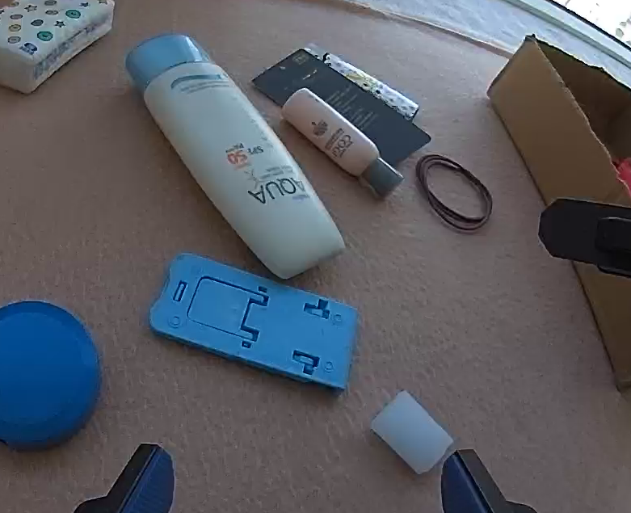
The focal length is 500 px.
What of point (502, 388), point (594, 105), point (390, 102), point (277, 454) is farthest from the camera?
point (594, 105)

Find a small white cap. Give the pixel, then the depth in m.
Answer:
(411,431), 0.175 m

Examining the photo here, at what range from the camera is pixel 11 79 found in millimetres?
206

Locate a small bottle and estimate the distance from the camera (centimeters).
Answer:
(338, 142), 24.7 centimeters

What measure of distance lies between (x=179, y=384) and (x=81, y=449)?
4.2cm

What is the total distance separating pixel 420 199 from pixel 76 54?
0.21 metres

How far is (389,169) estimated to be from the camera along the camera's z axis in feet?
0.81

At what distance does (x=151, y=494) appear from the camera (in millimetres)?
93

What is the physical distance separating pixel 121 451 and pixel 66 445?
0.062ft

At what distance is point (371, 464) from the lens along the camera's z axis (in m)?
0.17

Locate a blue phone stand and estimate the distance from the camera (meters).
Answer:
(254, 332), 0.181 meters

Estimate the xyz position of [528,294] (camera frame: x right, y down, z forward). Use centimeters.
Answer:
(11.8, 1.9, 25.8)

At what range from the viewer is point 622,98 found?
391 mm

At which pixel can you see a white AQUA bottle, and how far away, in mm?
(237, 170), 198 mm

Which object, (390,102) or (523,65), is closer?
(390,102)

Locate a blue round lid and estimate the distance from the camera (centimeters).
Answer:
(29, 374), 13.6 centimeters

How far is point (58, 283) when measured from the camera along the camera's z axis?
17.0cm

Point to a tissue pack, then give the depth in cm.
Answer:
[37,35], 20.4 cm

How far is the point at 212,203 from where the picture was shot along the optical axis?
0.664 feet

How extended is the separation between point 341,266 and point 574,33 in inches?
27.56

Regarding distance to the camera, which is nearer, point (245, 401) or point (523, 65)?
point (245, 401)

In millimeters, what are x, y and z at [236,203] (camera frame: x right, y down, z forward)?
(-31, -21, 194)

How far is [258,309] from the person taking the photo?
0.19 metres
